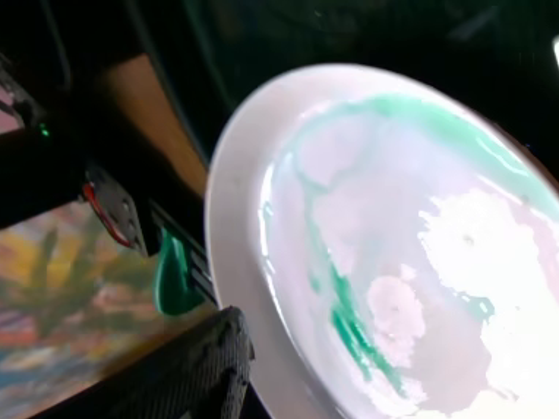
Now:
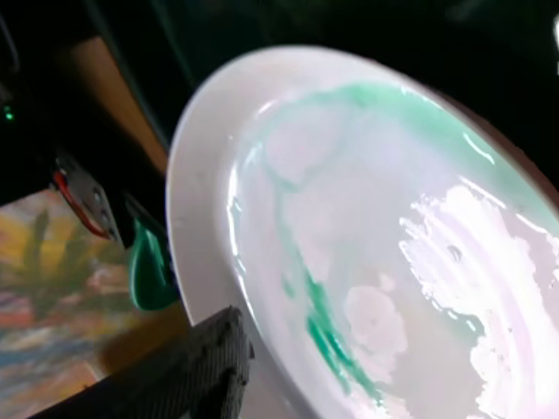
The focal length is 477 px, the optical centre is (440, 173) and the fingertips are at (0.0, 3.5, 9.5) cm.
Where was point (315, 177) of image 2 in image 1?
[344, 180]
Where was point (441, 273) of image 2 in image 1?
[455, 260]
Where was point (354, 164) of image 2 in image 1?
[379, 167]
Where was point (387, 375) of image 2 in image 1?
[406, 359]
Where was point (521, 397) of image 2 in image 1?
[527, 370]
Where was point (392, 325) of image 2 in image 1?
[412, 312]
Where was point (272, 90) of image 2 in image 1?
[307, 103]
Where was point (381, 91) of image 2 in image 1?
[404, 102]
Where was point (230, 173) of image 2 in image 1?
[264, 179]
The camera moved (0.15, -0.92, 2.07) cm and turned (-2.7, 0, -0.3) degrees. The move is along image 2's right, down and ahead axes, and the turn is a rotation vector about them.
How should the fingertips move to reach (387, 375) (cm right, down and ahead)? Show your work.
In image 1: (406, 359)
Lens distortion: small
Corrected for the turn = (406, 359) rotated by (2.7, 0, 0.3) degrees = (406, 333)
Disparity in y = 333 - 375 = -42 px
Pixels from centre = 333 - 173 = 160 px
Depth = (focal length * move down - pixels from centre * move ahead) / disparity = (477 * (-0.92) - 160 * 2.07) / (-42) = (-438.84 - 331.2) / (-42) = -770.04 / (-42) = 18.3 cm
Right of the camera = (x - centre x) * depth / focal length = (387 - 440) * 18.3 / 477 = -2.0 cm
Down from the camera = (y - centre y) * depth / focal length = (375 - 173) * 18.3 / 477 = 7.7 cm
From the fingertips = (right, down, depth) - fingertips = (-2.0, 7.7, 18.3) - (0.0, 3.5, 9.5) = (-2.0, 4.2, 8.8) cm
If I closed now, would that point be between the fingertips? no
